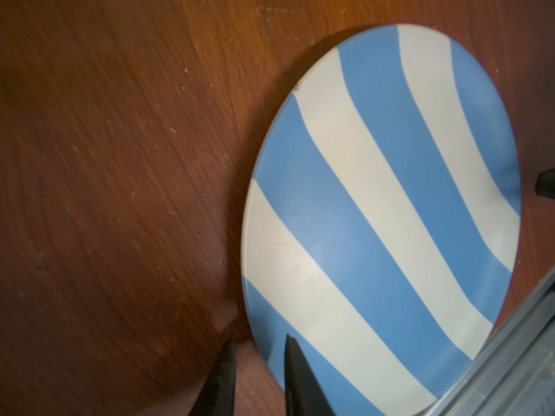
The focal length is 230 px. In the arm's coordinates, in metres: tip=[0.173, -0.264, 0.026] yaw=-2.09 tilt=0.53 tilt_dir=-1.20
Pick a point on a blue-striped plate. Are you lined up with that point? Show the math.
Blue-striped plate: at (382, 227)
Going straight down, the gripper lands at: (255, 344)
Error right in the image ~ 0.074 m
Error up in the image ~ 0.044 m
Image right, in the arm's axes = (cos(yaw), sin(yaw)) = (cos(-2.09), sin(-2.09)) = (-0.496, -0.868)
Image up, in the arm's axes = (-sin(yaw), cos(yaw)) = (0.868, -0.496)
Move = error right * image right + error up * image up = 0.074 * (-0.496, -0.868) + 0.044 * (0.868, -0.496) = (0.001, -0.086) m
Target = tip + move = (0.173, -0.264) + (0.001, -0.086) = (0.174, -0.350) m
Distance to move = sqrt(0.001**2 + (-0.086)**2) = 0.086 m
Lined up (within 0.02 m)? 0.086 >= 0.02, so no
